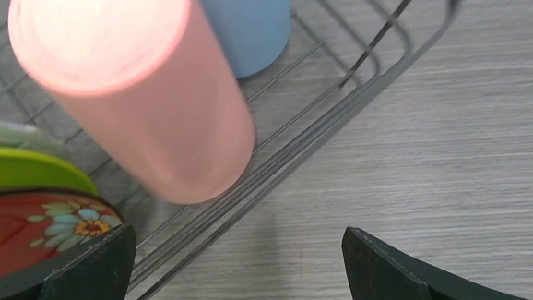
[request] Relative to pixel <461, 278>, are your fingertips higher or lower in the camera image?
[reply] higher
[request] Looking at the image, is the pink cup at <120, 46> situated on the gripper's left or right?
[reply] left
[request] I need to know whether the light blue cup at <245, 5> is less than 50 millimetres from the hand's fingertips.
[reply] nope
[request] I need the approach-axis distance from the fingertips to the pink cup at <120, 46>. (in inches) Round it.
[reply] 1 inch
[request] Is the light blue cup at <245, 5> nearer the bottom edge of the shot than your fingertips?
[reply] nope
